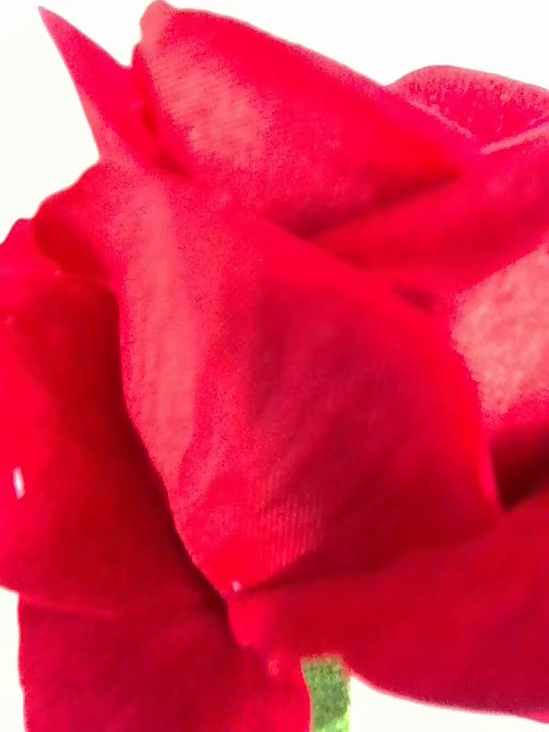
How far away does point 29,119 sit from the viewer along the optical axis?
76mm

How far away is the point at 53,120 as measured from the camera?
76mm

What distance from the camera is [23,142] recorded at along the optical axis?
0.077m
